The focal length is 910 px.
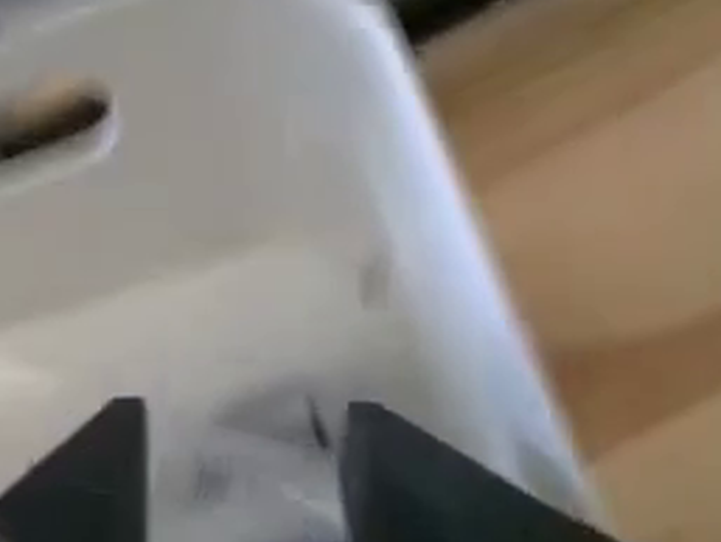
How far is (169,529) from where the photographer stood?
17.1 centimetres

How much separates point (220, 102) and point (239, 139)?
10 mm

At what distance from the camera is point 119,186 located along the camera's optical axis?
0.517 ft

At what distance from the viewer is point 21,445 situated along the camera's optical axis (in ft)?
0.586

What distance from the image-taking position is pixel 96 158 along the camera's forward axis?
0.149 meters

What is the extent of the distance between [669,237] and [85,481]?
5.66 inches

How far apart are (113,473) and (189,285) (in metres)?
0.112

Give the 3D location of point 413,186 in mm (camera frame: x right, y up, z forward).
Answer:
(7, 11, 126)

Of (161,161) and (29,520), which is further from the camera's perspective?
(161,161)

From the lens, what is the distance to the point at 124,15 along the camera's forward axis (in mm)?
126

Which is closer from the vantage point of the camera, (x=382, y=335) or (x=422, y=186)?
(x=422, y=186)

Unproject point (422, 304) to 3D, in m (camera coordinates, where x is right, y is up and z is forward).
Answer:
(0.011, -0.006, 0.179)

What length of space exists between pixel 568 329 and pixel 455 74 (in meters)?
0.063

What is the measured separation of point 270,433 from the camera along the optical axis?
7.01 inches

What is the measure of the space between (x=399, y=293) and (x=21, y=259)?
7.5 cm

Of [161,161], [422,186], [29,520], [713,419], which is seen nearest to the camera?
[29,520]

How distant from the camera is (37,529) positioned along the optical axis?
68mm

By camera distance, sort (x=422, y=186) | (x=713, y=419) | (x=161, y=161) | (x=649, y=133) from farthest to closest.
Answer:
(x=649, y=133), (x=713, y=419), (x=161, y=161), (x=422, y=186)

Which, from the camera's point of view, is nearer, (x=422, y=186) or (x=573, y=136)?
(x=422, y=186)

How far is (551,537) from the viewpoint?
75mm

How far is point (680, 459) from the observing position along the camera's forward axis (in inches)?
6.90

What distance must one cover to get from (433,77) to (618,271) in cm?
5.8

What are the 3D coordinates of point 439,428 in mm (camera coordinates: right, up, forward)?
(14, -30, 177)
